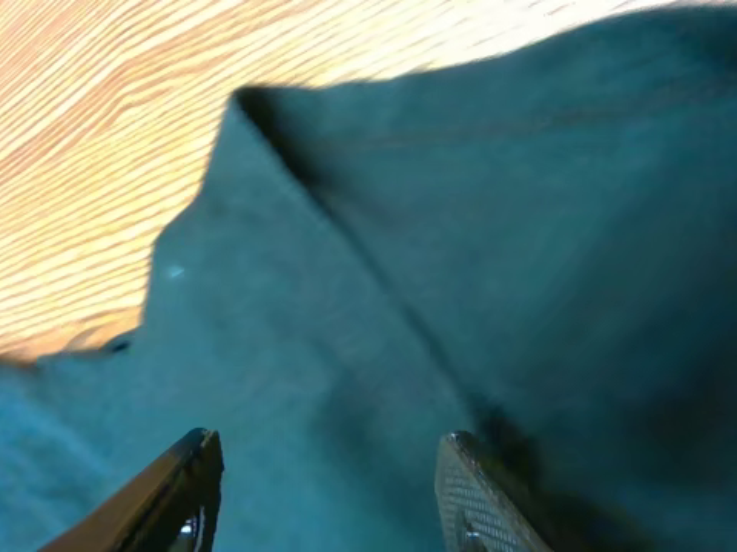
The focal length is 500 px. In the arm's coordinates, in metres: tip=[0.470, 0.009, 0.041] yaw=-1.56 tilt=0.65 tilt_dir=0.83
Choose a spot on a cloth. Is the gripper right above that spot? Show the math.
Cloth: pixel (507, 235)
Where the gripper would land: (417, 398)
Offset right in the image ≈ 0.024 m
Offset up in the image ≈ 0.045 m
Image right, in the arm's axes = (cos(yaw), sin(yaw)) = (cos(-1.56), sin(-1.56)) = (0.011, -1.000)
Image up, in the arm's axes = (-sin(yaw), cos(yaw)) = (1.000, 0.011)
Move = offset right × image right + offset up × image up = 0.024 × (0.011, -1.000) + 0.045 × (1.000, 0.011) = (0.045, -0.024) m
Target = tip + move = (0.470, 0.009) + (0.045, -0.024) = (0.515, -0.015) m
Length of the move = √(0.045² + (-0.024)²) = 0.051 m
Lined up (within 0.02 m)? 0.051 ≥ 0.02, so no
